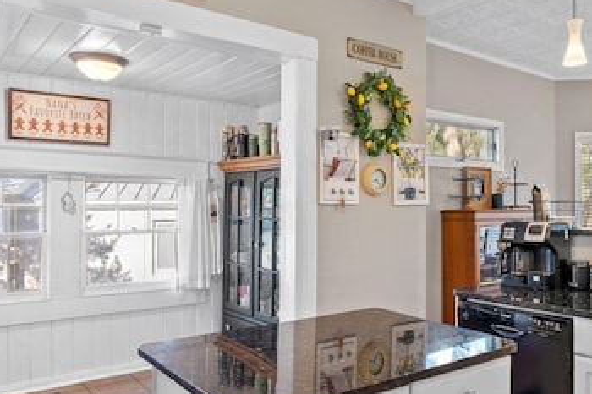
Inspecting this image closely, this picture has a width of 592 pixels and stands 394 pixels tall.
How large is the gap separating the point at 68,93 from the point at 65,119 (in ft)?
0.68

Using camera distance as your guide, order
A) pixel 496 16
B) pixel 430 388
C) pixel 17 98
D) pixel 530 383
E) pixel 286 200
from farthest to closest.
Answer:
pixel 17 98, pixel 496 16, pixel 286 200, pixel 530 383, pixel 430 388

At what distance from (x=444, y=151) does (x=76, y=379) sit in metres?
3.50

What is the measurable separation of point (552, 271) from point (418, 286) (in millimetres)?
856

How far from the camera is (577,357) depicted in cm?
221

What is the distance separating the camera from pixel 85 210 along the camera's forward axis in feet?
15.5

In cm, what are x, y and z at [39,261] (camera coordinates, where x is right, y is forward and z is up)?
(-205, 460, -52)

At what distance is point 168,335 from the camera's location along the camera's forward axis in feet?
16.8

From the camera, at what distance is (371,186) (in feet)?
10.1

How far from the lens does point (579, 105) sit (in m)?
5.12

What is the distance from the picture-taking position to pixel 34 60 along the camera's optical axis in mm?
3954

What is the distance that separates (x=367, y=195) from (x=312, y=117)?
0.56 meters

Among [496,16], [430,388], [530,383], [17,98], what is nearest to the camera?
[430,388]

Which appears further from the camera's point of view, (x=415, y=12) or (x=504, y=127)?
(x=504, y=127)

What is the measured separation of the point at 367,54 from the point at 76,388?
3.43 metres

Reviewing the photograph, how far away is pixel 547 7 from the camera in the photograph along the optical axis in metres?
3.42

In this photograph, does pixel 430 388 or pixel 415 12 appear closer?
pixel 430 388

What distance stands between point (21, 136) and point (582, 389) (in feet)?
13.5

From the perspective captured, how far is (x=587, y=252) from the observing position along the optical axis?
8.97ft

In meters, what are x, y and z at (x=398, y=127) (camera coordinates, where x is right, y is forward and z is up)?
(0.60, 3.12, 0.40)

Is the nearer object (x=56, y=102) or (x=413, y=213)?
(x=413, y=213)

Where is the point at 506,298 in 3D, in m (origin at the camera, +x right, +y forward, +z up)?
(1.01, 2.52, -0.49)

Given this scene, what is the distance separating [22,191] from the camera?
455cm
